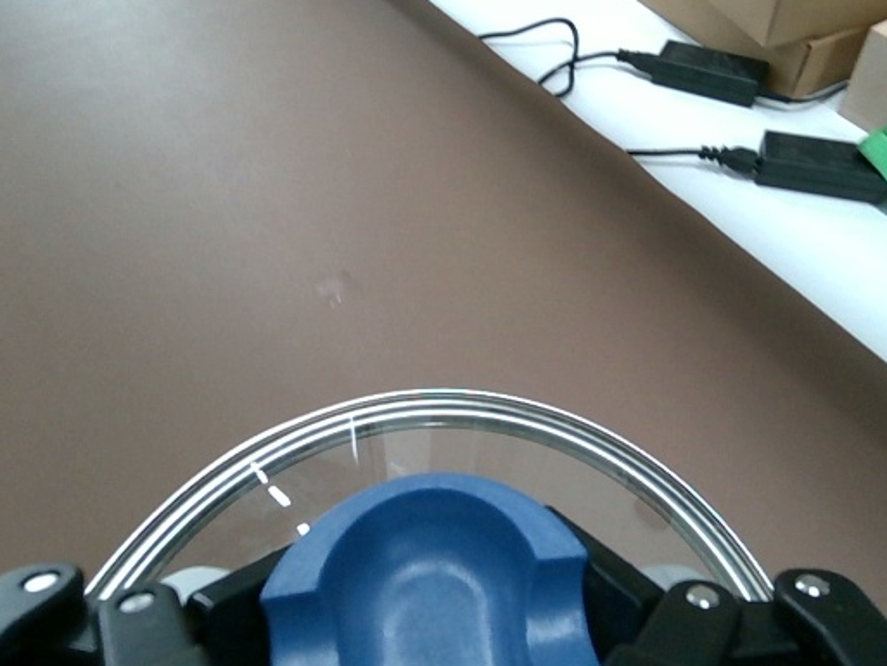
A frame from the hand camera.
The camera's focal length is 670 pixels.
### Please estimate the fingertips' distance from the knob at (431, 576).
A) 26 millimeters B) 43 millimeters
B) 43 millimeters

